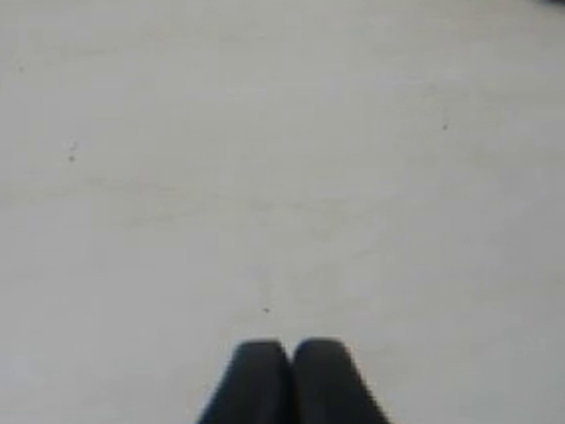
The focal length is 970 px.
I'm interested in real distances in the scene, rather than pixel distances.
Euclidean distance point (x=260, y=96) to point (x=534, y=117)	10 centimetres
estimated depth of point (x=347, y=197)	34 centimetres
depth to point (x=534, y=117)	35 centimetres
